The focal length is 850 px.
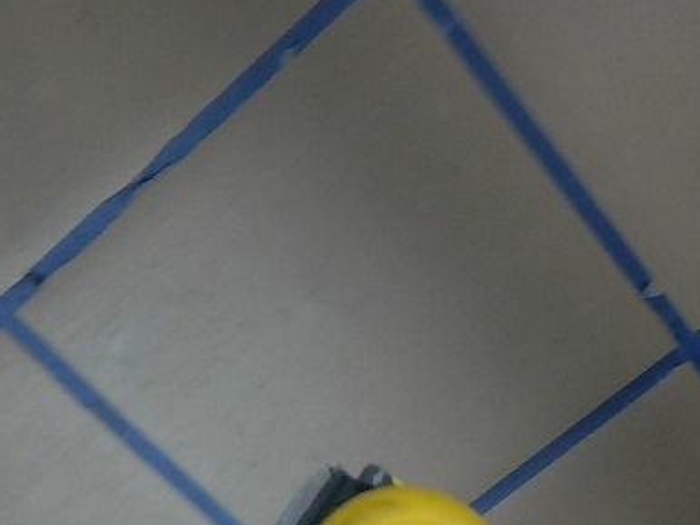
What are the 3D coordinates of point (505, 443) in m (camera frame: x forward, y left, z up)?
(0.438, -0.080, -0.094)

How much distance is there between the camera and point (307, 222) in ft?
1.297

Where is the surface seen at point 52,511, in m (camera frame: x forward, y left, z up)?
(0.431, 0.153, -0.128)

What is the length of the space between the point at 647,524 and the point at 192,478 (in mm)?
246

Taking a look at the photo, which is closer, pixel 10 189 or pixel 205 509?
pixel 10 189

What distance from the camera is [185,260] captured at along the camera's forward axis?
0.397m

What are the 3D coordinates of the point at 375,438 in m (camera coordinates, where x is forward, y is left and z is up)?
(0.432, -0.013, -0.090)

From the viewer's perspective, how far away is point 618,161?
0.397 m

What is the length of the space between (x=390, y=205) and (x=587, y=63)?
108 mm

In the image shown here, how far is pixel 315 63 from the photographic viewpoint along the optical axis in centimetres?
37.4

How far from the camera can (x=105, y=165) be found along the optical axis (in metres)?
0.381

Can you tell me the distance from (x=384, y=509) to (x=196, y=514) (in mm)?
316

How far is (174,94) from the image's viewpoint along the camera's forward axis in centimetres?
37.4

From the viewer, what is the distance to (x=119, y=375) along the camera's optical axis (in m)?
0.411

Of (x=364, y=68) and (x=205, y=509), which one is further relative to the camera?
(x=205, y=509)

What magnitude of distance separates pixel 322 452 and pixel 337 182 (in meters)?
0.141

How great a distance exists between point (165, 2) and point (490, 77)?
14.5cm

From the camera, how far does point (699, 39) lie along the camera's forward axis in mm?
382

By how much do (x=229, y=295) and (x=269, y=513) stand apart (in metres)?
0.122

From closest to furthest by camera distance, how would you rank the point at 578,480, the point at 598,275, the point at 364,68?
the point at 364,68
the point at 598,275
the point at 578,480

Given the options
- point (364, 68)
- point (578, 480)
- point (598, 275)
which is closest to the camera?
point (364, 68)

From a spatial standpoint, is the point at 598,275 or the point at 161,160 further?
the point at 598,275

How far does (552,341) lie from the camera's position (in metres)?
0.422
